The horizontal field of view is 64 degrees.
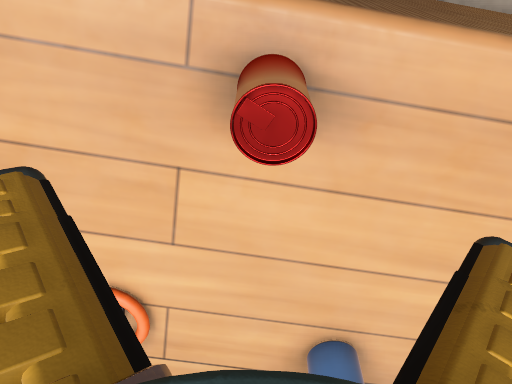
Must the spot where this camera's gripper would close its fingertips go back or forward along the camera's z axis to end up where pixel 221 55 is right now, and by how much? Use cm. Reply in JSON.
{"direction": "forward", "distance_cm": 23.5}

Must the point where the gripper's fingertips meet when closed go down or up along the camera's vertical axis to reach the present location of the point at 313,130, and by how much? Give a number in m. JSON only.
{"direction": "up", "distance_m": 0.060}

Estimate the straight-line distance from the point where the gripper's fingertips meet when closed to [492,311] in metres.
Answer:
0.058

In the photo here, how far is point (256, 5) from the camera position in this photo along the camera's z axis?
0.332 meters

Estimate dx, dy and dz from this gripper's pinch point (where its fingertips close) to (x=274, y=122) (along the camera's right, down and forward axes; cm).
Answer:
(1.2, -6.5, 17.4)

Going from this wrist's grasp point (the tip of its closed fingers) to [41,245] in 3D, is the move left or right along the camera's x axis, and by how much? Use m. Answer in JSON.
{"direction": "left", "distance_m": 0.043}

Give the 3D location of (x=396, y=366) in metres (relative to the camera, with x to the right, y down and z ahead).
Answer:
(0.192, 0.239, 0.560)

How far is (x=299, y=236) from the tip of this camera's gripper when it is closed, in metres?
0.338

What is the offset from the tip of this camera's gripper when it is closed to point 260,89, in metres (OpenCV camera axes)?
(0.002, -0.086, 0.162)

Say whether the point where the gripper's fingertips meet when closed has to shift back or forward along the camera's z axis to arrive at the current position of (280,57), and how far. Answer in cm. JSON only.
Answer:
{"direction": "forward", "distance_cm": 22.8}

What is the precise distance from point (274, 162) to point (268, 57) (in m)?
0.098

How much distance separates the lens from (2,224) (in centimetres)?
8.2

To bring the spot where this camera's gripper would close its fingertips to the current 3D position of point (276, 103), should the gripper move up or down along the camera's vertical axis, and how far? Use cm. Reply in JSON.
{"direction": "up", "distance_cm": 7.7}

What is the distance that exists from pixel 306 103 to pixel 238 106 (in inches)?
1.86

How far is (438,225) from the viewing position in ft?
1.440

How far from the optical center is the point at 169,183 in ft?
1.373

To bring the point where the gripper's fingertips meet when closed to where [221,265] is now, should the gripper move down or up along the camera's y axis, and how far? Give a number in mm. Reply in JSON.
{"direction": "down", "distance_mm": 69}

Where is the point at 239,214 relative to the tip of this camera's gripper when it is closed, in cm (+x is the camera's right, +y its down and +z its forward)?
(-1.9, 0.8, 31.9)

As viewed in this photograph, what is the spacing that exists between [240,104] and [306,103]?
0.046 meters

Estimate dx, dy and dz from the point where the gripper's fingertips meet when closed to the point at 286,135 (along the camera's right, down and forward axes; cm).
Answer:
(2.1, -5.7, 17.9)
